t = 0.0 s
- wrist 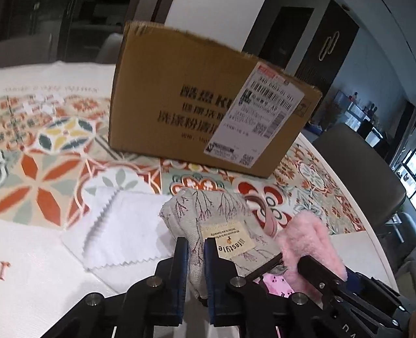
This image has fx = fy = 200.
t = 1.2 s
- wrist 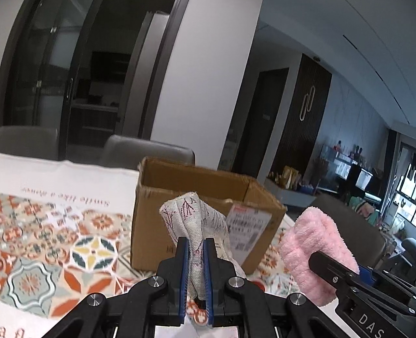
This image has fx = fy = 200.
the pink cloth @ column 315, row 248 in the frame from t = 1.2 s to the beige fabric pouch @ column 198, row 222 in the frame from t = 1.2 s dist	11 cm
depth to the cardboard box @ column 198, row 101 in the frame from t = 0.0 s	20 cm
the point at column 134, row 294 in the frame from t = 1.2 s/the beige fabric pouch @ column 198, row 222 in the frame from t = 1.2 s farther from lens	The beige fabric pouch @ column 198, row 222 in the frame from t = 1.2 s
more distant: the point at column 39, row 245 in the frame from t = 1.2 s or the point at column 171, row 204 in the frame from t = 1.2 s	The point at column 39, row 245 in the frame from t = 1.2 s
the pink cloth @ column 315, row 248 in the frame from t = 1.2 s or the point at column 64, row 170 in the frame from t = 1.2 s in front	The pink cloth @ column 315, row 248 in the frame from t = 1.2 s
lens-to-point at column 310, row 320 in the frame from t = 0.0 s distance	5 cm
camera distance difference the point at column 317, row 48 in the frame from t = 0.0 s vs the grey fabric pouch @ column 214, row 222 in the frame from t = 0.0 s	182 cm
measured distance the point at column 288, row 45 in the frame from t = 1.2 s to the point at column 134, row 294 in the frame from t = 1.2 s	306 cm
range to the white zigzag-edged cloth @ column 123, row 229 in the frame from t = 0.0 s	15 cm
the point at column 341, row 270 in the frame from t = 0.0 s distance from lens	13 cm
